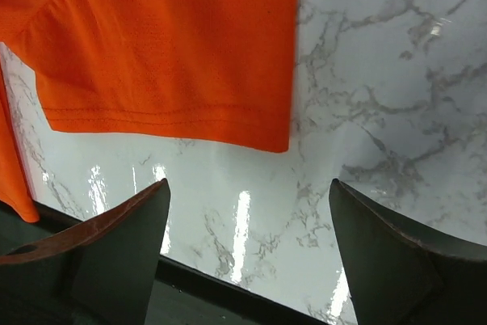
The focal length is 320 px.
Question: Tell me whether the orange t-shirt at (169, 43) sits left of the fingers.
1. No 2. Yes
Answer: 2.

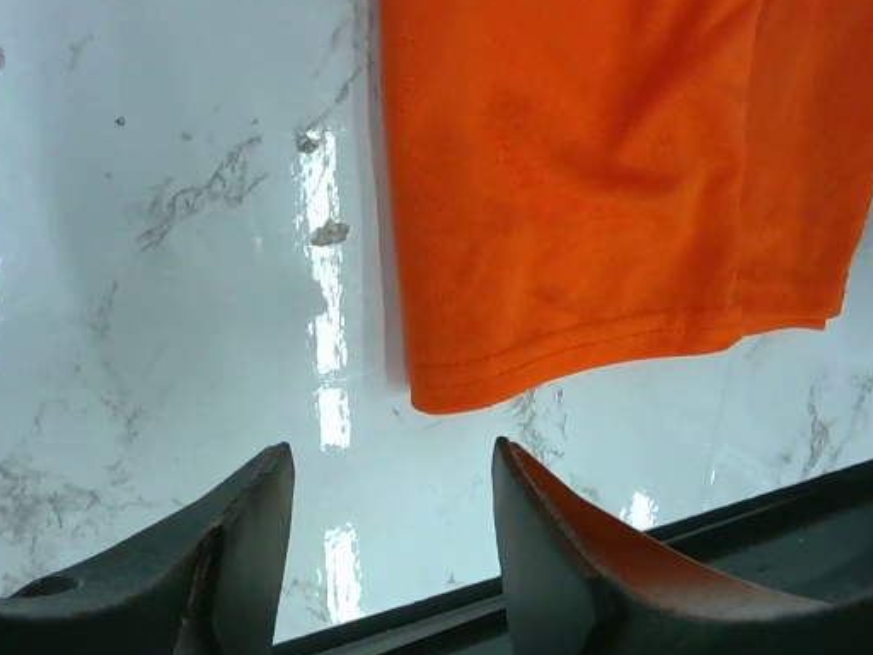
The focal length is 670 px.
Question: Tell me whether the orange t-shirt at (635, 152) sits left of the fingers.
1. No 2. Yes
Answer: 1.

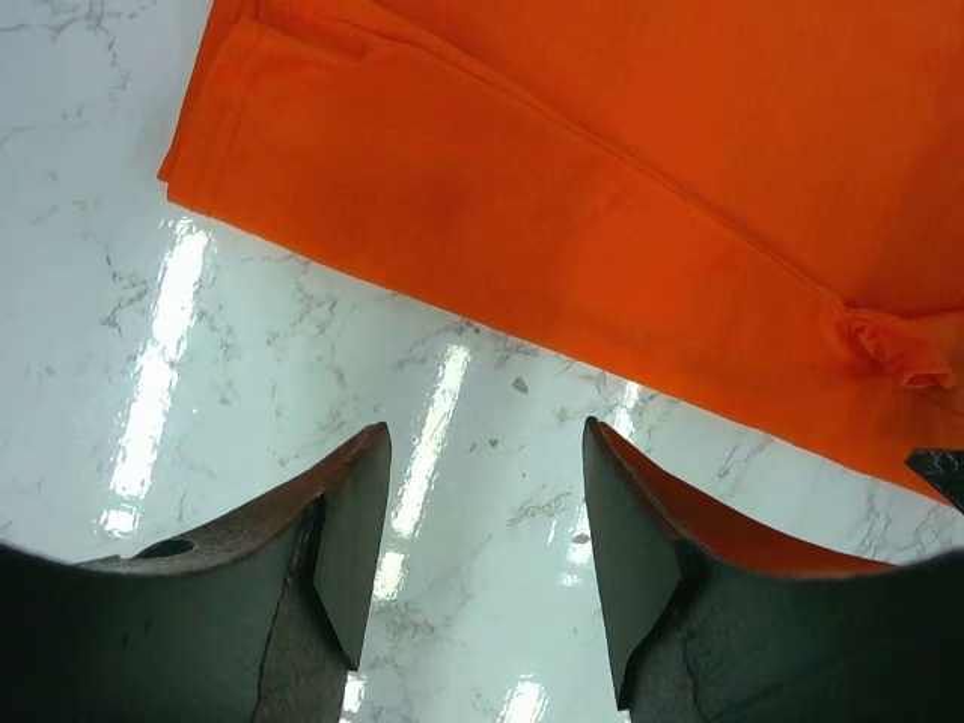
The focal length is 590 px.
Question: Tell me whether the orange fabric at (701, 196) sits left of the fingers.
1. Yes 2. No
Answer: 2.

